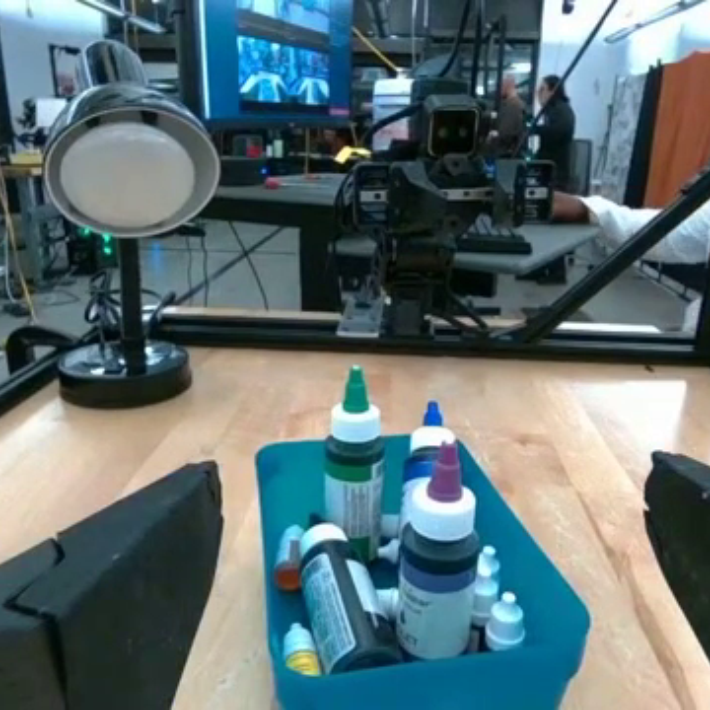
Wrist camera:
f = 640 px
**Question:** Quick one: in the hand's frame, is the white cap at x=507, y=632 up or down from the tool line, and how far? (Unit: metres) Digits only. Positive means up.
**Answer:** -0.149

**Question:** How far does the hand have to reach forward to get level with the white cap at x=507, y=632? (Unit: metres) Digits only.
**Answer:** 0.122

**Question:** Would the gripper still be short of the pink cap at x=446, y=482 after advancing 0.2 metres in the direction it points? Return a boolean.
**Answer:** False

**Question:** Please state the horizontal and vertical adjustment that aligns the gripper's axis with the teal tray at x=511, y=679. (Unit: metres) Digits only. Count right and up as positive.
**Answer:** [0.046, -0.151]

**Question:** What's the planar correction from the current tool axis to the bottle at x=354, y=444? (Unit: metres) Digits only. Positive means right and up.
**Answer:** [-0.019, -0.098]

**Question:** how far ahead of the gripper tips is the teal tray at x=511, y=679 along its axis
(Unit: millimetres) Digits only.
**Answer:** 99

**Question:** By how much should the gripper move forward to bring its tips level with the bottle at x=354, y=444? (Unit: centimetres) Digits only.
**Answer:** 20.0

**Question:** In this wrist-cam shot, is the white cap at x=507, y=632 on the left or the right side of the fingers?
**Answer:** right

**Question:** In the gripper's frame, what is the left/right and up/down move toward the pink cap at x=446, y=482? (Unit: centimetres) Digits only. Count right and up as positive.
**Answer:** [2.0, -7.7]

